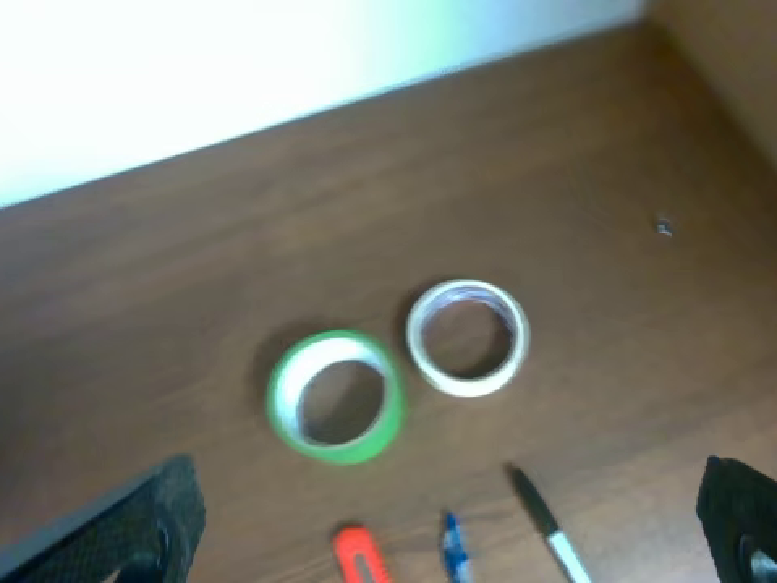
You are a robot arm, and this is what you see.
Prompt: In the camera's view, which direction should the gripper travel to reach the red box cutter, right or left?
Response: left

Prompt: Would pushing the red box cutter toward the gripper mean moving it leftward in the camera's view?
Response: no

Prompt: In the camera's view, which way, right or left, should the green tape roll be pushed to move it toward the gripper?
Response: right

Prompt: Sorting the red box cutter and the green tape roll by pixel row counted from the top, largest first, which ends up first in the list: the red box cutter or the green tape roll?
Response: the red box cutter

